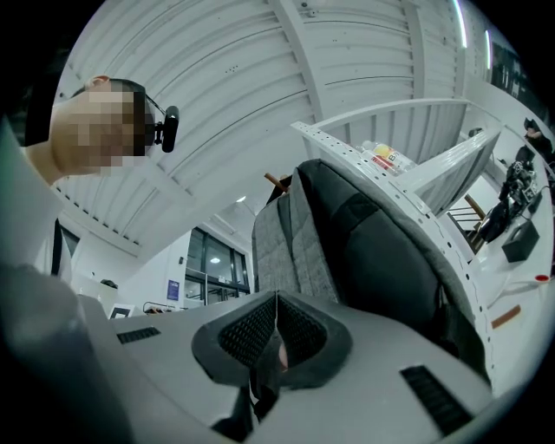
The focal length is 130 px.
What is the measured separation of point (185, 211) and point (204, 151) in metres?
0.824

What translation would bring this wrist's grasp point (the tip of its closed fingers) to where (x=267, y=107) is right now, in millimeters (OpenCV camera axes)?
(-99, -1155, 904)

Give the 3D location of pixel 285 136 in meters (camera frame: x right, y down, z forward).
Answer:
(0.076, -0.934, 1.273)

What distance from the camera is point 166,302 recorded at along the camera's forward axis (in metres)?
1.878

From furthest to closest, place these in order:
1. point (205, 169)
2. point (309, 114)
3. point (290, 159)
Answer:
point (290, 159) → point (205, 169) → point (309, 114)

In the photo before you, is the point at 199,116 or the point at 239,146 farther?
the point at 239,146

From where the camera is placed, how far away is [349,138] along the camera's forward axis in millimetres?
480

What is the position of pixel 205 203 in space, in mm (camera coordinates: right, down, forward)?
(-896, -236, 1469)

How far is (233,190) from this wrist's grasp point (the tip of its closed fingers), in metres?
1.518

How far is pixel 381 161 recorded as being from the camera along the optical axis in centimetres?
22.6

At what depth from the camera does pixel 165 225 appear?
5.102ft

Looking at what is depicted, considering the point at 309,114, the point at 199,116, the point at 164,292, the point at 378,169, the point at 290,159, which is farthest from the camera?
the point at 164,292

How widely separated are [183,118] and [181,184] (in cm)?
73.8

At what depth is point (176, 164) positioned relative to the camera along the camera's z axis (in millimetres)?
1145

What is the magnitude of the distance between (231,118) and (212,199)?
35.43 inches

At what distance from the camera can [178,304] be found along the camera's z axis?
6.798 feet

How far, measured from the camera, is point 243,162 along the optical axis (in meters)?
1.368

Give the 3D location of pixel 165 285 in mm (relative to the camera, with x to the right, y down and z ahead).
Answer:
(-2267, 1261, 1987)

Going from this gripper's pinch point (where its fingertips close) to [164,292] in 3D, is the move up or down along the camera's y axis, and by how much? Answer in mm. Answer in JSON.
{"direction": "down", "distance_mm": 1333}

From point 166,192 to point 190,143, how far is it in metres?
0.642

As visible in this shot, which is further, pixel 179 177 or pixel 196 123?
pixel 179 177

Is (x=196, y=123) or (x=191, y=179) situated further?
(x=191, y=179)

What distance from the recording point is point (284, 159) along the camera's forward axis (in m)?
1.466

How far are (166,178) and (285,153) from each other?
1412 mm

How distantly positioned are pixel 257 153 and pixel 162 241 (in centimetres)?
204.0

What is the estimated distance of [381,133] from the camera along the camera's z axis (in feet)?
1.596

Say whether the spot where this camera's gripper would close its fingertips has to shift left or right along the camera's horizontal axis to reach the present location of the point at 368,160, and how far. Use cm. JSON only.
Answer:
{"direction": "right", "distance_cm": 19.8}
